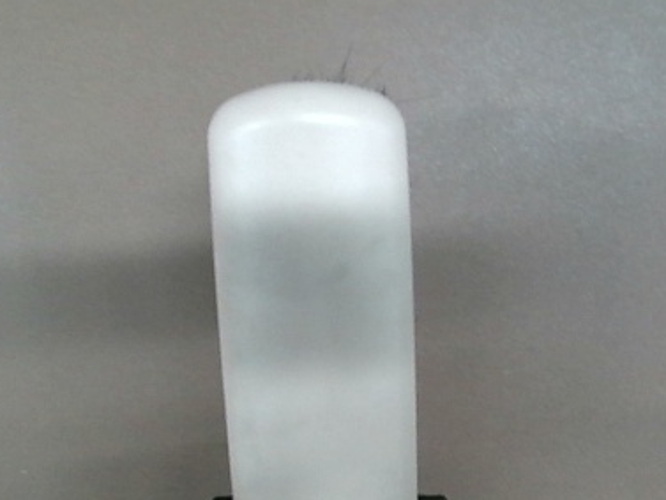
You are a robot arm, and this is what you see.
the spot at (184, 483) camera distance: 23.0 cm.
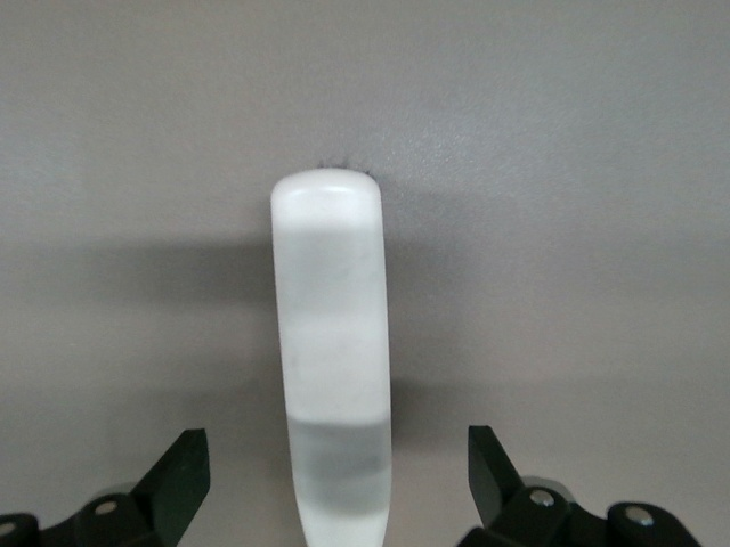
the spot at (695, 155) camera distance: 18.9 cm.
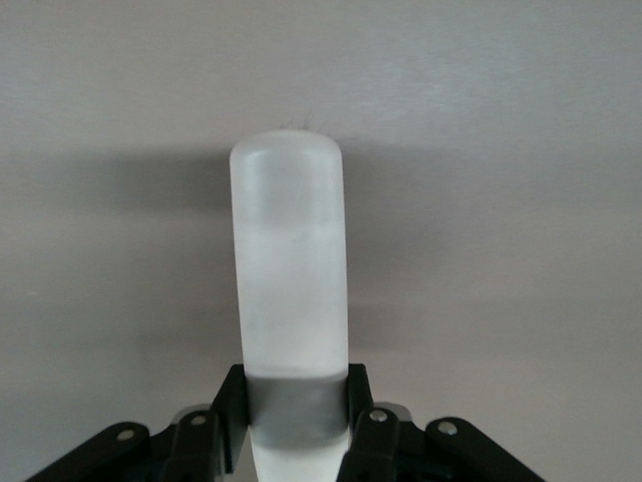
the spot at (129, 167) camera distance: 19.8 cm.
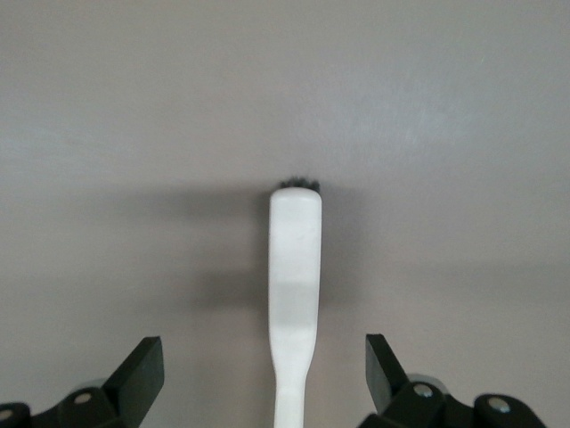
the spot at (55, 20) camera distance: 29.0 cm.
